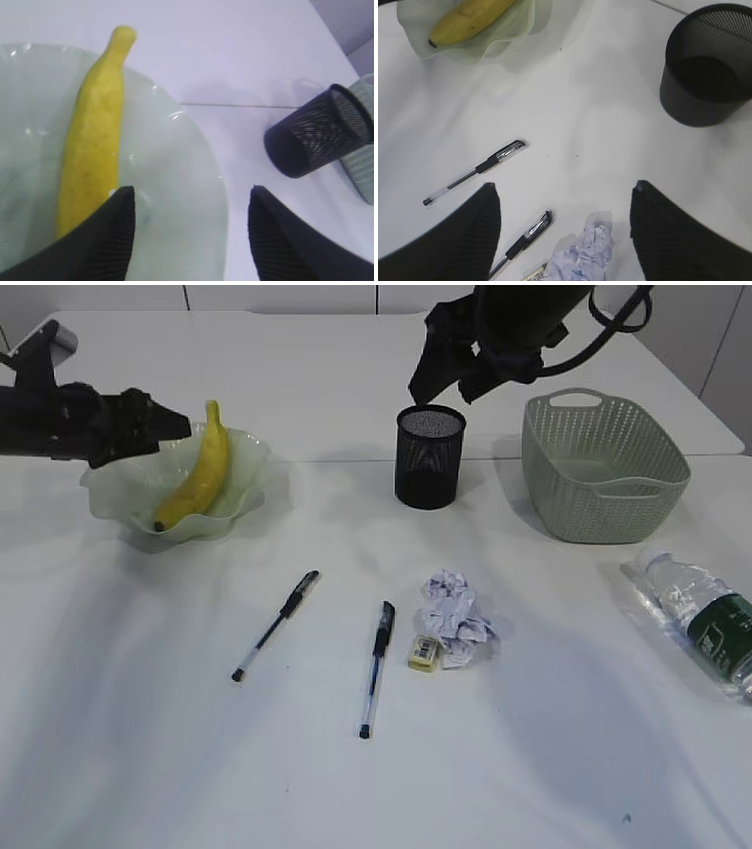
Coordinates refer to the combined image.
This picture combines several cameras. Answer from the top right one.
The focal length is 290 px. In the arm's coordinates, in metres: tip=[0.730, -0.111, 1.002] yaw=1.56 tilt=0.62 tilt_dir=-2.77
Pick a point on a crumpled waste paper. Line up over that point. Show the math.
Crumpled waste paper: at (579, 258)
Going straight down, the gripper lands at: (608, 177)
Offset right in the image ≈ -0.024 m
Offset up in the image ≈ -0.073 m
Image right, in the arm's axes = (cos(yaw), sin(yaw)) = (cos(1.56), sin(1.56)) = (0.011, 1.000)
Image up, in the arm's axes = (-sin(yaw), cos(yaw)) = (-1.000, 0.011)
Move = offset right × image right + offset up × image up = -0.024 × (0.011, 1.000) + (-0.073) × (-1.000, 0.011) = (0.073, -0.025) m
New position = tip + move = (0.730, -0.111) + (0.073, -0.025) = (0.803, -0.136) m
Distance to move = √(0.073² + (-0.025)²) = 0.077 m
Lined up before moving (within 0.02 m)? 0.077 ≥ 0.02, so no
